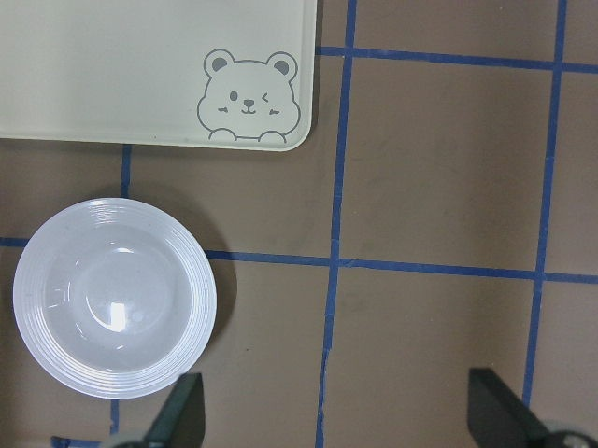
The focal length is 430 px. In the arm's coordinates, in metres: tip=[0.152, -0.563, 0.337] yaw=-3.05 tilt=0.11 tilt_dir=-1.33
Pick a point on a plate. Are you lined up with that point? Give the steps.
Plate: pixel (115, 289)
Where the gripper would land: (318, 274)
Gap right in the image ≈ -0.234 m
Gap up in the image ≈ -0.011 m
Image right, in the arm's axes = (cos(yaw), sin(yaw)) = (cos(-3.05), sin(-3.05)) = (-0.996, -0.091)
Image up, in the arm's axes = (-sin(yaw), cos(yaw)) = (0.091, -0.996)
Move = gap right * image right + gap up * image up = -0.234 * (-0.996, -0.091) + (-0.011) * (0.091, -0.996) = (0.232, 0.032) m
Target = tip + move = (0.152, -0.563) + (0.232, 0.032) = (0.384, -0.531) m
Distance to move = sqrt(0.232^2 + 0.032^2) = 0.234 m
Lined up (within 0.02 m)? 0.234 >= 0.02, so no
